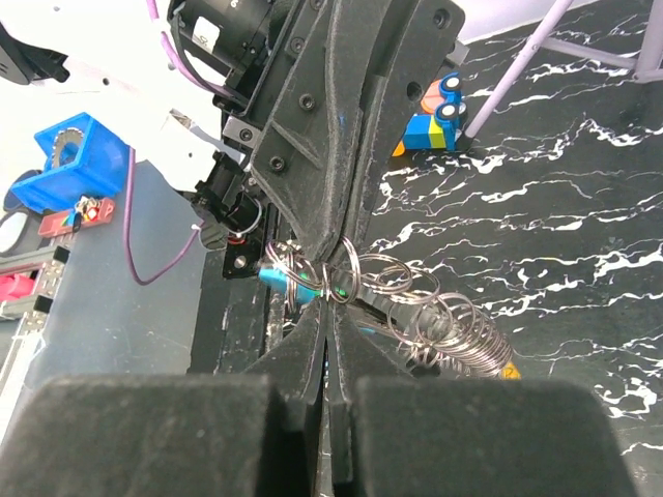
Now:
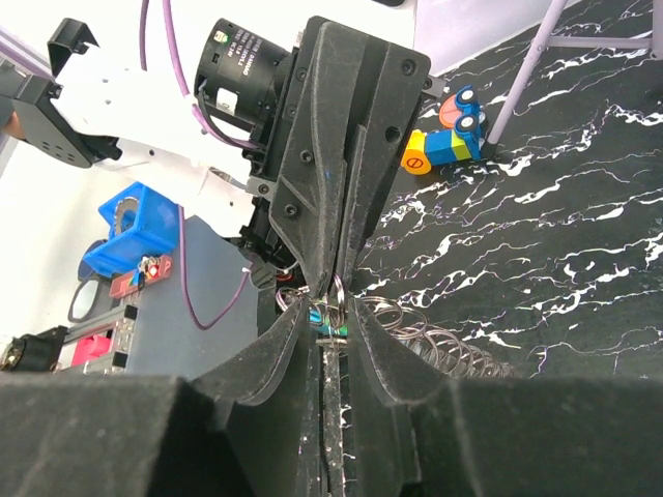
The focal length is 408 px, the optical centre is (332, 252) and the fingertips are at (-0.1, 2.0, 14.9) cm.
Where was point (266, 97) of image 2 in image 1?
[253, 39]
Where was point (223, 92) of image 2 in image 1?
[203, 22]
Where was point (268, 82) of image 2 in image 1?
[259, 21]
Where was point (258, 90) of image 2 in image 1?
[245, 29]
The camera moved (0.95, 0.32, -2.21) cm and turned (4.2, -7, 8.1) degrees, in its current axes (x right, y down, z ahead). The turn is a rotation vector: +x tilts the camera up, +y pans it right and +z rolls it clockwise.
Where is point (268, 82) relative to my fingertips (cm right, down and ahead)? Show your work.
Match in image 1: (259, 21)
Lens distortion: small, but the point shifts too little to triangulate reliably
Estimated depth: about 25.9 cm
Right of the camera = (x - centre x) * depth / focal length = (268 - 332) * 25.9 / 408 = -4.1 cm
Down from the camera = (y - centre y) * depth / focal length = (82 - 252) * 25.9 / 408 = -10.8 cm
From the fingertips = (right, down, depth) - fingertips = (-4.1, -10.8, 25.9) - (-0.1, 2.0, 14.9) = (-4.0, -12.8, 11.0) cm
Would closing now pinch that exact spot? no
